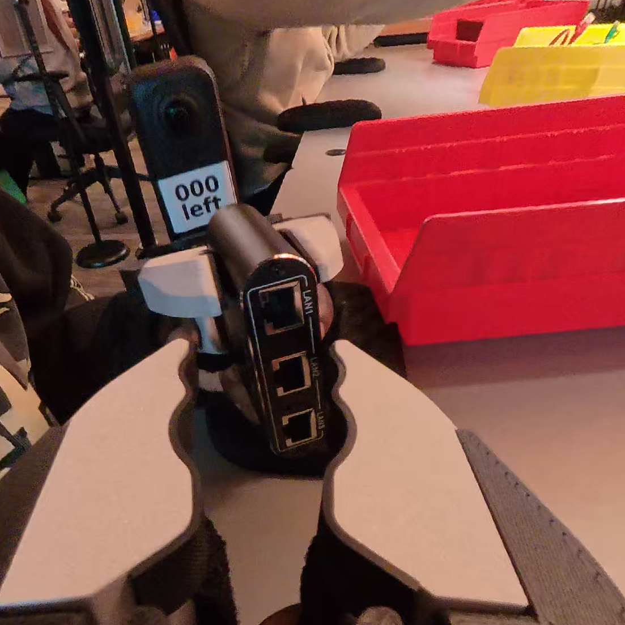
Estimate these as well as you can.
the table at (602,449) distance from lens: 263 mm
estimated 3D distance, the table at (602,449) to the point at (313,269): 228 mm
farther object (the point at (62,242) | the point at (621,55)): the point at (621,55)
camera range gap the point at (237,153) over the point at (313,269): 915 mm
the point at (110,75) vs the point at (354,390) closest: the point at (354,390)
